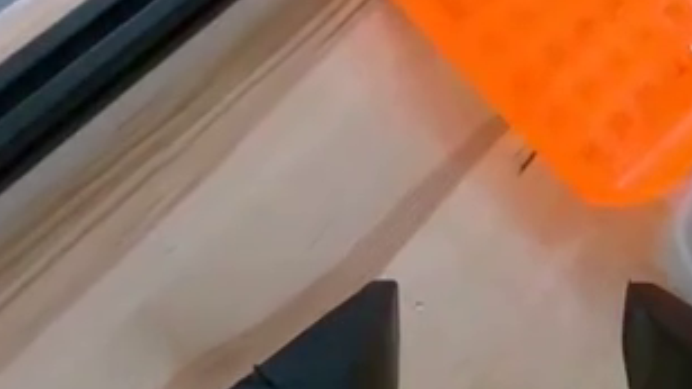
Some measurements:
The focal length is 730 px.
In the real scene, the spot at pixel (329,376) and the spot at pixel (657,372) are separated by 4.2 centimetres, point to point.
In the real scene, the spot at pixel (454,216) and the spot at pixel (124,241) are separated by 9.7 centimetres, point to point.
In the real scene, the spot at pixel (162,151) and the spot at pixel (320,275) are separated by 6.0 centimetres, point to point.
